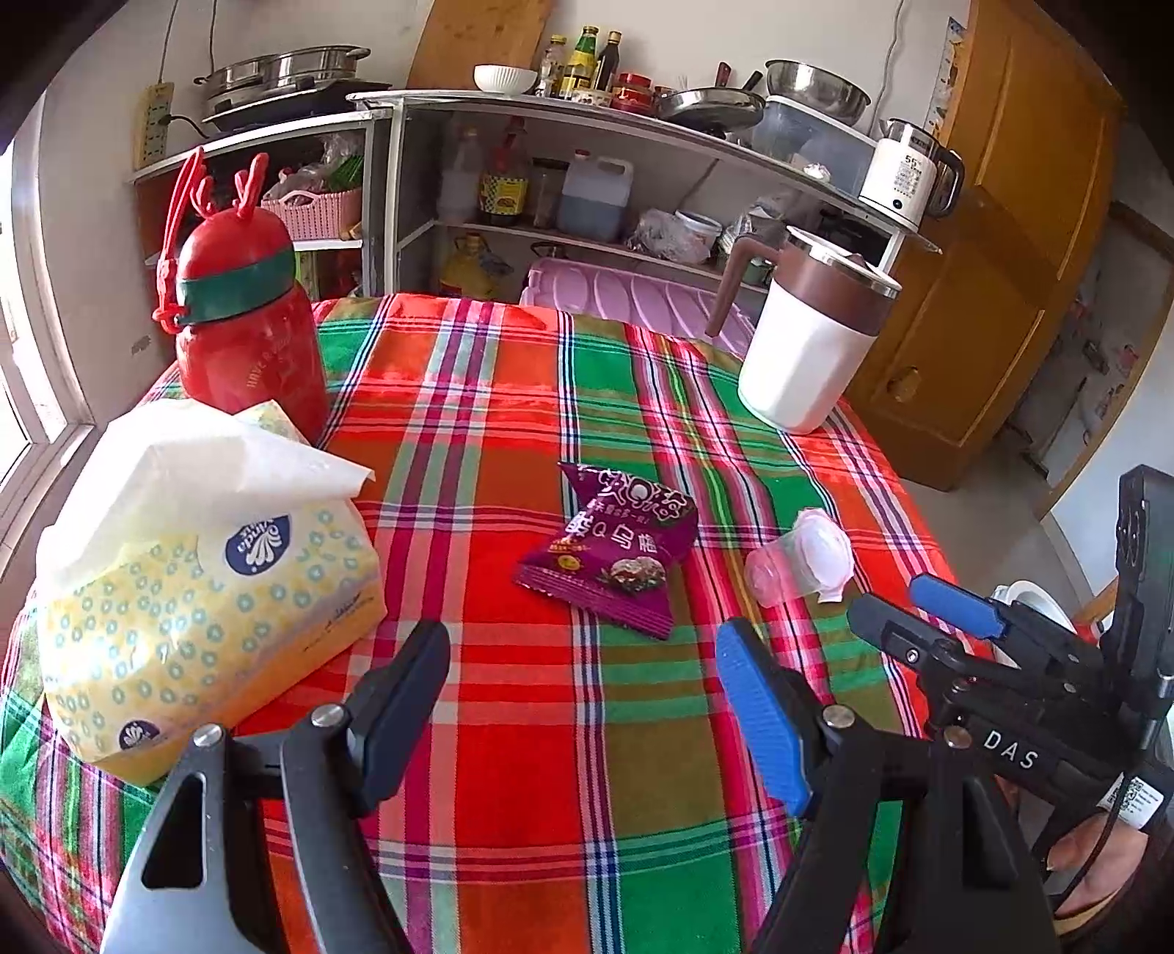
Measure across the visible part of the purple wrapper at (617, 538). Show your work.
Physical size ≈ 5.4 cm
Edges: (590, 609), (642, 477)
Size in pixels = √((642 - 590)² + (609 - 477)²) = 142 px
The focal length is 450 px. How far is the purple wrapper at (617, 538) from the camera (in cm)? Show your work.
Distance from the camera = focal length · physical size / size in pixels = 450 · 5.4 / 142 = 17.1 cm
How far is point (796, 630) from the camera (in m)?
0.187
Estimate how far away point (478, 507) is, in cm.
19.9
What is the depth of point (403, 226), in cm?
72.4
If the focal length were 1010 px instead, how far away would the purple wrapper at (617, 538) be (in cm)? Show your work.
Distance from the camera = focal length · physical size / size in pixels = 1010 · 5.4 / 142 = 38.4 cm
